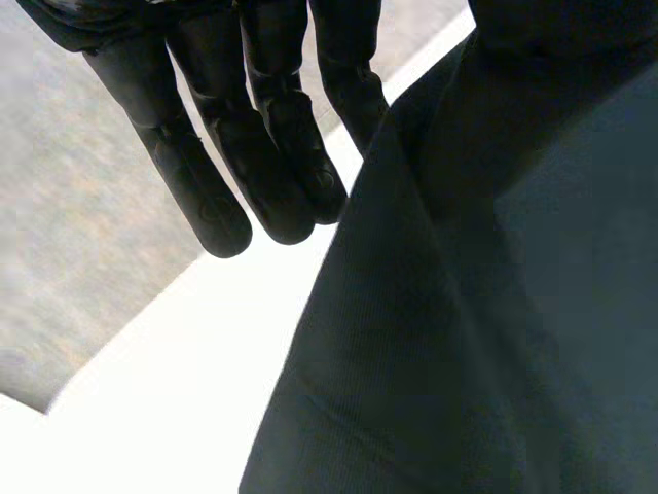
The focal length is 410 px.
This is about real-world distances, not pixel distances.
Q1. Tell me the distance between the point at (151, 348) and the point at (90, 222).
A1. roughly 0.203 metres

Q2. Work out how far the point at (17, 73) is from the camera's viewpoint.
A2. roughly 0.492 metres

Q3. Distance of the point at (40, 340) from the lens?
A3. roughly 0.585 metres

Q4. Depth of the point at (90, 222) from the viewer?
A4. roughly 0.574 metres

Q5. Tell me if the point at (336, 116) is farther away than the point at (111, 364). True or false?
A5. true

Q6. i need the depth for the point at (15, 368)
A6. roughly 0.580 metres

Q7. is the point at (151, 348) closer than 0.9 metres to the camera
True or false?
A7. true

